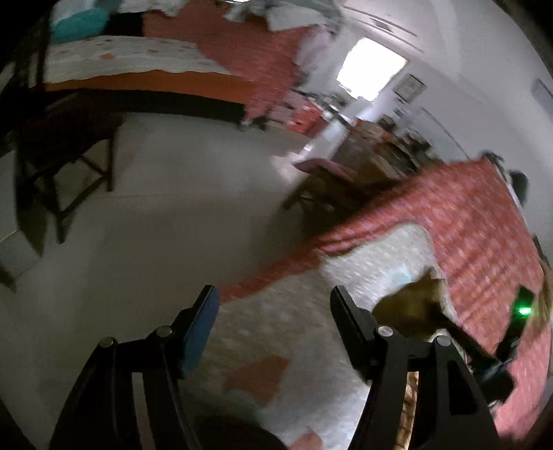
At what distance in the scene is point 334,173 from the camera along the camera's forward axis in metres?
0.929

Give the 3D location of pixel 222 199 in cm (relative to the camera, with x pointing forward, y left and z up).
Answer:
(96.0, 24.6, 15.0)

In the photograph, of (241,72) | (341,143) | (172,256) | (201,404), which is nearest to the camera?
(201,404)

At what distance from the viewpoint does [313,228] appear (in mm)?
1204

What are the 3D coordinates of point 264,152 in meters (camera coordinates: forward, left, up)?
(1.425, 0.076, 0.555)

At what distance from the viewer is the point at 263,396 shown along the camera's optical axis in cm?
23.6

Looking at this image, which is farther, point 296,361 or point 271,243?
point 271,243

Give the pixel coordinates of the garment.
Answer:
(411,312)

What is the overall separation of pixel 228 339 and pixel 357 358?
0.842 feet

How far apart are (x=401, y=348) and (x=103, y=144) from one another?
1166mm

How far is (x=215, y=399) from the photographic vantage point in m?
0.221

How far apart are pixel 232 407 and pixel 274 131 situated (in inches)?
75.76

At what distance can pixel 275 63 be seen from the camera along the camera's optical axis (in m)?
0.903

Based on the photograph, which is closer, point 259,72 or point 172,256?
point 172,256

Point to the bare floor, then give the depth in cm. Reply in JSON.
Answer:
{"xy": [179, 208], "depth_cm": 80.0}

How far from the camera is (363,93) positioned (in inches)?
136.52

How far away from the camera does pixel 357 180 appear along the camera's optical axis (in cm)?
92.9

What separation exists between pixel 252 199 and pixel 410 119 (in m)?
4.274

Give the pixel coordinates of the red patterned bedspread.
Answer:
[467,222]

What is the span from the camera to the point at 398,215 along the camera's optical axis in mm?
543
